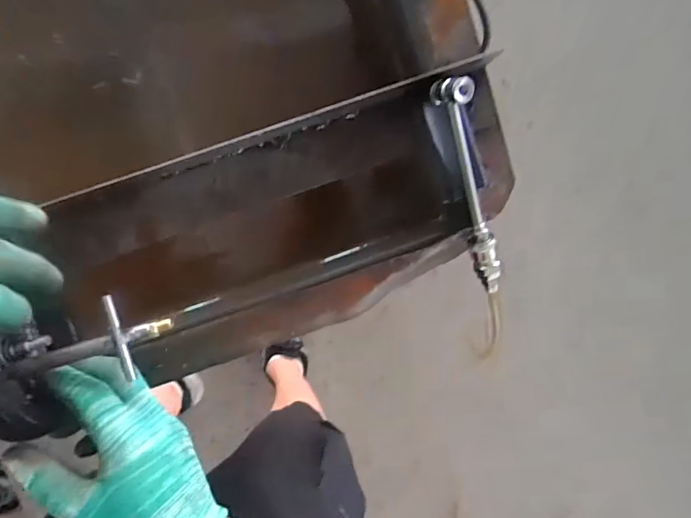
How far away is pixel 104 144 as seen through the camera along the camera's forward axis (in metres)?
0.574

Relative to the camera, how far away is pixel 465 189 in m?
0.377

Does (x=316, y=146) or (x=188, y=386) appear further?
(x=188, y=386)

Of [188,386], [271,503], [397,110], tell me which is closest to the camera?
[397,110]

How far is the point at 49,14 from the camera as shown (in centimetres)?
52.7

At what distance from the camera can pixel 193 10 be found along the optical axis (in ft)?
1.891

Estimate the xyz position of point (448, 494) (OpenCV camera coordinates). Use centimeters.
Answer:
(26.7, 60.6, 129.3)

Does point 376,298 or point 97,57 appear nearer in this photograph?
point 376,298

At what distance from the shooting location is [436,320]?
111.6 centimetres

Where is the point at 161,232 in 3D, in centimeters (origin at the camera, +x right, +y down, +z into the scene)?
(-14.0, -2.0, 38.1)

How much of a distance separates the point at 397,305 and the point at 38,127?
2.679 feet

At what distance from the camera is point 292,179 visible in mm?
392

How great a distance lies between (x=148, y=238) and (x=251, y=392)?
955mm

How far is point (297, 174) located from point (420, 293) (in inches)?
31.28

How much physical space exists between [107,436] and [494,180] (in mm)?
337

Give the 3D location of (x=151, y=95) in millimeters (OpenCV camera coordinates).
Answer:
(-223, -188, 574)

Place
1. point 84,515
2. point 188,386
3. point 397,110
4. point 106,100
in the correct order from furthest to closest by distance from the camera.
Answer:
point 188,386 > point 106,100 > point 397,110 > point 84,515

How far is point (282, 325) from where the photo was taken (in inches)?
16.00

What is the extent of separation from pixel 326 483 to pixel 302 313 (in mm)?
289

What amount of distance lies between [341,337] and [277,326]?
855 mm

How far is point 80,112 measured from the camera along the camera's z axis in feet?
1.834

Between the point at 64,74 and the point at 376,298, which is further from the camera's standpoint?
the point at 64,74

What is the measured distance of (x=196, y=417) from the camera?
1239mm
